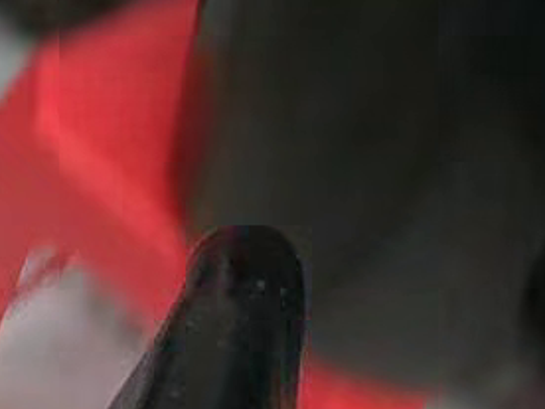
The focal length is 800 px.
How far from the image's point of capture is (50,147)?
0.404m

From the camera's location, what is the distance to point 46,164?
1.335 ft

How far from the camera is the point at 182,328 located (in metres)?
0.071

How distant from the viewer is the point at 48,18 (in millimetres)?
903

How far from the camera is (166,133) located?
42.2cm

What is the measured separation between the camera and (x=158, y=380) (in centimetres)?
6.4
